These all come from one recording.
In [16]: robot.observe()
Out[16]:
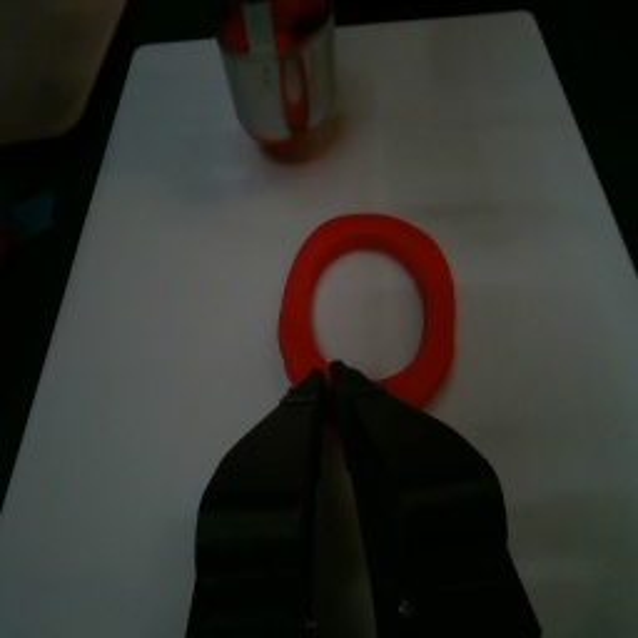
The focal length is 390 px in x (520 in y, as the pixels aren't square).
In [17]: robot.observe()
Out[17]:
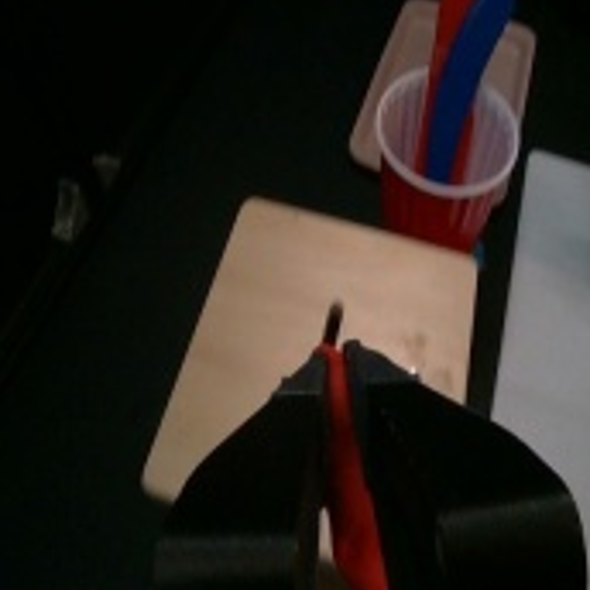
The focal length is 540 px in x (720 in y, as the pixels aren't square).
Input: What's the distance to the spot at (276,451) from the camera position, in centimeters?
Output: 9.2 cm
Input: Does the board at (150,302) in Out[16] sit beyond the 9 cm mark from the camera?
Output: yes
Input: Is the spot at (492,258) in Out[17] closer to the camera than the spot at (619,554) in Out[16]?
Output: no
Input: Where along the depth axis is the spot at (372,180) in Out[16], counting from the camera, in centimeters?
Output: 18.8 cm
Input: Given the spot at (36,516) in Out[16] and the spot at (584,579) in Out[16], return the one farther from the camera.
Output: the spot at (36,516) in Out[16]
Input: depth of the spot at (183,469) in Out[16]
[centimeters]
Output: 14.1 cm
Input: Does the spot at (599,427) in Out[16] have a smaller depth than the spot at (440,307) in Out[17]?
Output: yes
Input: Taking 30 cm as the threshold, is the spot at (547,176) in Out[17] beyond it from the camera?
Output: yes
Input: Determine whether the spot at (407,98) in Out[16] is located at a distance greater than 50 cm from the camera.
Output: no
